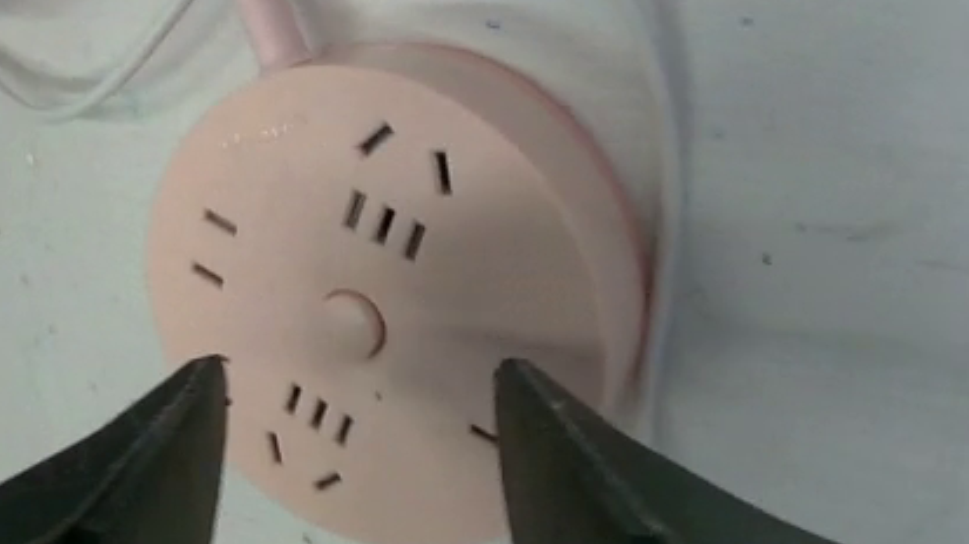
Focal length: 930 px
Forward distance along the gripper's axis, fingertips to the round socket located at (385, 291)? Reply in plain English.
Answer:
In the gripper's forward direction, the gap from the tips to the round socket located at (385, 291) measures 2.5 cm.
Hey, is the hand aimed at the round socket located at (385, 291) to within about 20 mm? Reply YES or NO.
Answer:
YES
